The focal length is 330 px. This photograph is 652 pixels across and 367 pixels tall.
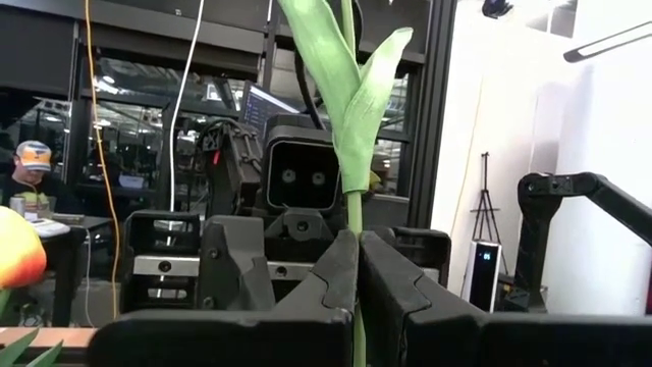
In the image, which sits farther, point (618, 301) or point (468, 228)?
point (468, 228)

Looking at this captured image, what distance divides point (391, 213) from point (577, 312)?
1.959 m

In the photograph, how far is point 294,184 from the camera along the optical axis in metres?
0.207

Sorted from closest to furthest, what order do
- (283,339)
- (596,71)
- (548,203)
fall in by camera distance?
(283,339)
(548,203)
(596,71)

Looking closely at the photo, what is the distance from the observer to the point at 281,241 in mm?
193

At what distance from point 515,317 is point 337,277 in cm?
4.0

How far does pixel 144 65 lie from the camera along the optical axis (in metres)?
3.034

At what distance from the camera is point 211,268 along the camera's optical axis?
0.164 m

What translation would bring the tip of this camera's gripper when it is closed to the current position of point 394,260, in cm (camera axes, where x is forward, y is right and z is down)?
(-3.0, 0.6, -0.1)

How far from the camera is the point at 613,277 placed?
246.2 cm

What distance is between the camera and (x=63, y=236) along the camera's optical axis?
5.291 feet

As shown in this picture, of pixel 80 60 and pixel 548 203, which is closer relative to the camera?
pixel 548 203

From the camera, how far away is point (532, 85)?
303.7 centimetres

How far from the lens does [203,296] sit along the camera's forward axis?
16.6cm

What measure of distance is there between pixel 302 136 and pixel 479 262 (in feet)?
6.318

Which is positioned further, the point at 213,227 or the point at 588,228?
the point at 588,228

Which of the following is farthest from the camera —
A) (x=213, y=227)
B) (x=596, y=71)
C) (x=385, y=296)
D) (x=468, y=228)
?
(x=468, y=228)

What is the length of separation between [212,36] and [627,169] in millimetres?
3555

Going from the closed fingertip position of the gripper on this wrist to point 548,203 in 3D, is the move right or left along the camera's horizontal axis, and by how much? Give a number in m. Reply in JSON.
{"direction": "right", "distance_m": 0.417}

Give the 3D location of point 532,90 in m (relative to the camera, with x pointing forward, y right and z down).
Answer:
(3.055, 1.897, -0.902)

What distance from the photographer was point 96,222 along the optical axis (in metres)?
1.955

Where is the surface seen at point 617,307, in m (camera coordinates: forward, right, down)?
(2.434, 2.150, 0.895)

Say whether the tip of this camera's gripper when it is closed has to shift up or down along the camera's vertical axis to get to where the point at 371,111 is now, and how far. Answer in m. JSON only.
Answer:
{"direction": "up", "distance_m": 0.044}

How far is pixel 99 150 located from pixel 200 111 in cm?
95.2

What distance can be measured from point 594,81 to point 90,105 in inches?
167.90

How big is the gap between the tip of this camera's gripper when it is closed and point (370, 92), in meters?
0.051

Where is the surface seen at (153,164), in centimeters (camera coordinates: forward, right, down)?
(322.7, -172.3, -21.9)
